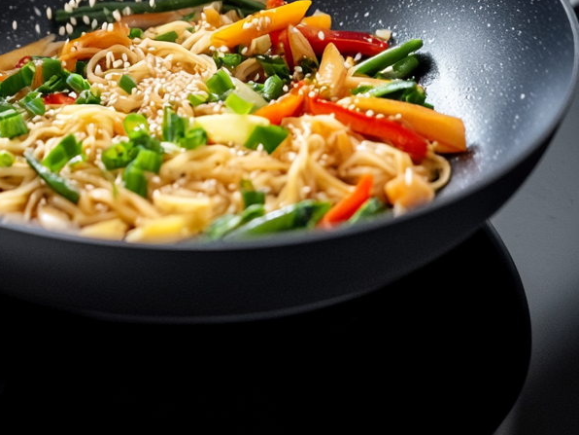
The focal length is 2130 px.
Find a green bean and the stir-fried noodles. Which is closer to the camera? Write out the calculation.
Green bean: pixel (157, 4), depth ≈ 86.1 cm
Stir-fried noodles: pixel (183, 126), depth ≈ 74.0 cm
Depths: 74.0 < 86.1
Closer: stir-fried noodles
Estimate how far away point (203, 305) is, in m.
0.642
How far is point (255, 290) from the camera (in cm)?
64.0
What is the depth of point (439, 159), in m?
0.743
